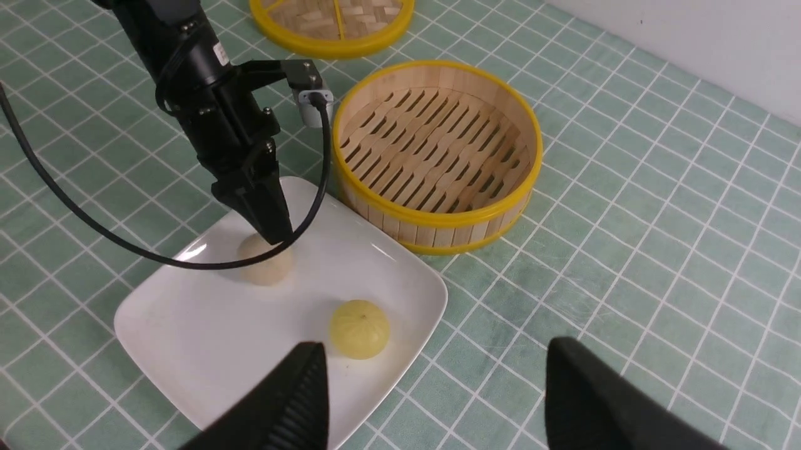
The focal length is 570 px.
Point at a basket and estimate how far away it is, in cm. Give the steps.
Pixel: (438, 138)
Opposite edges: (348, 93), (522, 210)
Size in the image = √((522 − 348)² + (210 − 93)²) = 210 px
Real size ≈ 22.7 cm
Depth = focal length × real size ÷ size in the image = 570 × 22.7 ÷ 210 = 61.6 cm
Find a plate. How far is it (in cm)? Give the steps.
Pixel: (207, 327)
Opposite edges: (190, 420), (368, 223)
Size in the image = √((368 − 190)² + (420 − 223)²) = 266 px
Real size ≈ 24.4 cm
Depth = focal length × real size ÷ size in the image = 570 × 24.4 ÷ 266 = 52.3 cm
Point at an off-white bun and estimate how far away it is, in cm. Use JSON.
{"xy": [263, 274], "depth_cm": 56.3}
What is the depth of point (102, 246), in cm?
58.3
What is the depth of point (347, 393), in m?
0.506
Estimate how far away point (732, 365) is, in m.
0.544
